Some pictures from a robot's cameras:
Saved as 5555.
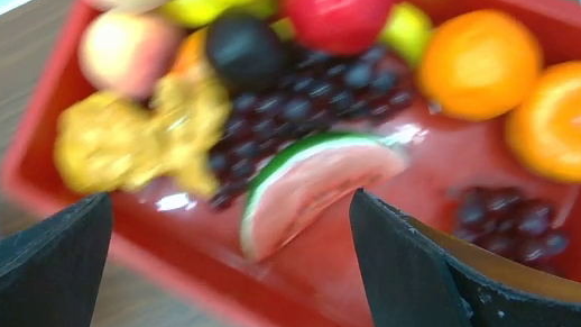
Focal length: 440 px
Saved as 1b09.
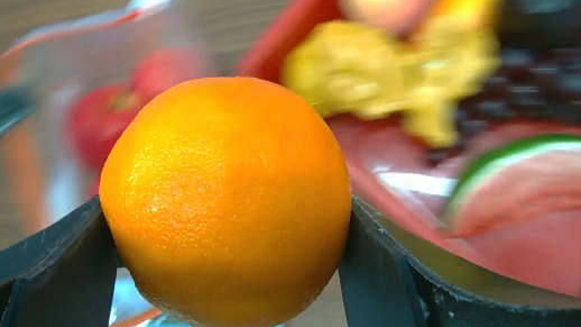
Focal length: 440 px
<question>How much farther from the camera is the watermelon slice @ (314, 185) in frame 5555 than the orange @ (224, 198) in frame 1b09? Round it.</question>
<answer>24 centimetres</answer>
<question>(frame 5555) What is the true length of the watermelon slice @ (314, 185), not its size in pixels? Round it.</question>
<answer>13 centimetres</answer>
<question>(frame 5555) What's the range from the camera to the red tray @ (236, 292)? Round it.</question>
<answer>34 centimetres</answer>
